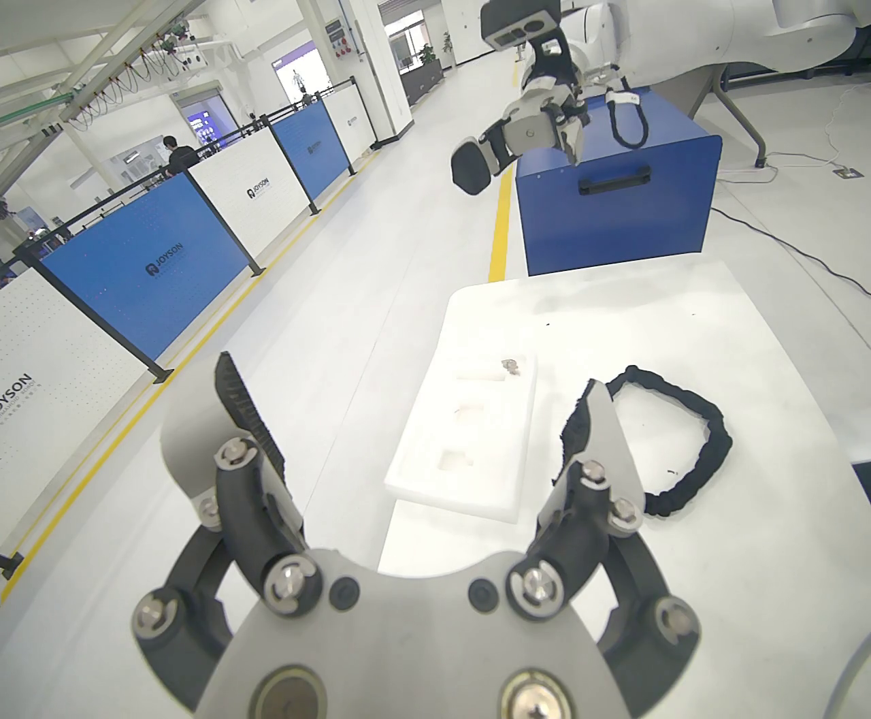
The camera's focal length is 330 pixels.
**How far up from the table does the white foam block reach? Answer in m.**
0.034 m

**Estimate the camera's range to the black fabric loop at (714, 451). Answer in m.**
0.395 m

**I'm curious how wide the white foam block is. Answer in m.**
0.201 m

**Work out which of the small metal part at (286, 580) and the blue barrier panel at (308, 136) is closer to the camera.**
the small metal part

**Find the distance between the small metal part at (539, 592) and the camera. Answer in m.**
0.053 m

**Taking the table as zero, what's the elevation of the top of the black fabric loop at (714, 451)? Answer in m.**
0.021 m

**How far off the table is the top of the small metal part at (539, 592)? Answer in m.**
0.407 m

